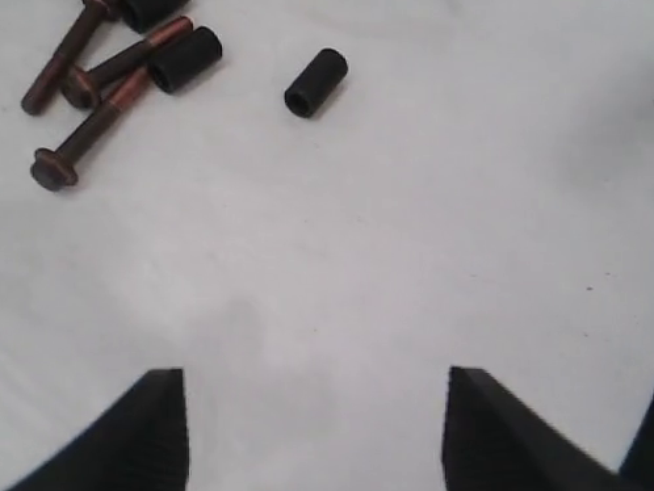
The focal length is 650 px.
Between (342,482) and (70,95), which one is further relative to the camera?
(70,95)

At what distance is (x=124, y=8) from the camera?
0.305 m

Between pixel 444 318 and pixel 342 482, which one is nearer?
pixel 342 482

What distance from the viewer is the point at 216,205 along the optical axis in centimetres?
28.1

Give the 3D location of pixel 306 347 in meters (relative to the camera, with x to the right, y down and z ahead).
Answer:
(-0.008, 0.042, 0.265)

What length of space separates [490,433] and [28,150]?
0.244m

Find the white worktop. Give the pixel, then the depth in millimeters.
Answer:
(413, 246), 294 millimeters

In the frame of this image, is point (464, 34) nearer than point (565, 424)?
No

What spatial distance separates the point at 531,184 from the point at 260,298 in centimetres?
14.7

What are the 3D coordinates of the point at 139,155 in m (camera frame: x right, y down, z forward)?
(-0.082, -0.040, 0.283)

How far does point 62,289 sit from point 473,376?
19.1 centimetres

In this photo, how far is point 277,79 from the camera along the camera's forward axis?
31.4 cm

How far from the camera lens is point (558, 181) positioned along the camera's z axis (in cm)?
32.6

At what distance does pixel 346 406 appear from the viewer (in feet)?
0.850

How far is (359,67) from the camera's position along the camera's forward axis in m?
0.327

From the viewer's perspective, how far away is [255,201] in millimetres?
286

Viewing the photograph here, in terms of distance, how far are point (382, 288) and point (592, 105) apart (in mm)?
164

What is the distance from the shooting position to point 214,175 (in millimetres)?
287
